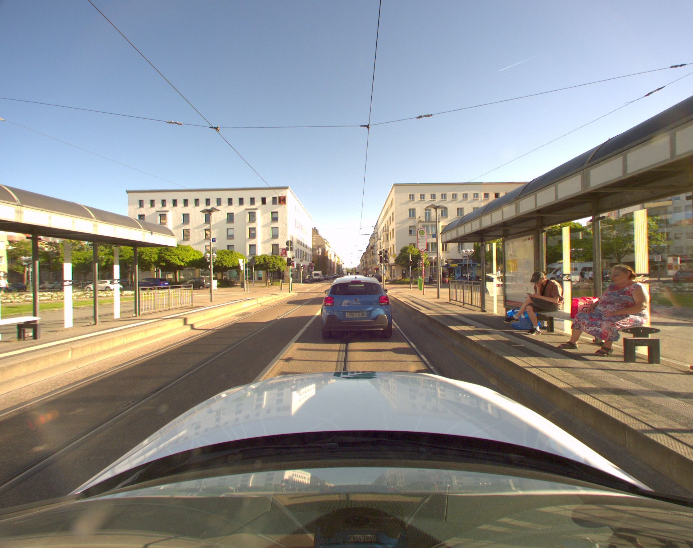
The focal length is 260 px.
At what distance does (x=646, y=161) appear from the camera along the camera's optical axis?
2.51m

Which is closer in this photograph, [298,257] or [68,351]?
[68,351]

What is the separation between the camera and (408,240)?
158 ft

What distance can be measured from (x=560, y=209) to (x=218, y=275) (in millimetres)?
52144

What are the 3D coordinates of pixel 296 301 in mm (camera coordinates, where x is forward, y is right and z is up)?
(15001, -3160, -1678)

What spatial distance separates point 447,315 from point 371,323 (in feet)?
8.47

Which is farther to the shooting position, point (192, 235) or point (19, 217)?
point (192, 235)

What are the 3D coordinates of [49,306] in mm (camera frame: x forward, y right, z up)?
(14141, -16455, -1822)

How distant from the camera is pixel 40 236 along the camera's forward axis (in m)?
5.83

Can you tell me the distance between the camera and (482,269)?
8.36 metres

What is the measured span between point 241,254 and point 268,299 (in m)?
37.1

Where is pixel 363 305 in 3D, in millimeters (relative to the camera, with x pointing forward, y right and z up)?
(5936, 280, -741)

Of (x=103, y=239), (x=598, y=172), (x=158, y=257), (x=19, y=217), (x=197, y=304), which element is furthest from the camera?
(x=158, y=257)

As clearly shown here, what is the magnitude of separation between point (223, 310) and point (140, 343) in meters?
4.12

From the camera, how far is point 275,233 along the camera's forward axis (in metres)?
48.7

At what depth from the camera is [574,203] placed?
4845 mm

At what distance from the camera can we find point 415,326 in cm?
749

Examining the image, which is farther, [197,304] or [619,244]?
[619,244]

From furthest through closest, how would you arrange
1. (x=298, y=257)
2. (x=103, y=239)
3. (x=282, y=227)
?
(x=298, y=257) → (x=282, y=227) → (x=103, y=239)

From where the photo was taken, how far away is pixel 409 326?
753cm

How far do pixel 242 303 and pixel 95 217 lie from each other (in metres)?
6.44

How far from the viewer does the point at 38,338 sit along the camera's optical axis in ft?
17.7

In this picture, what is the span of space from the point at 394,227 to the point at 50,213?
47182mm
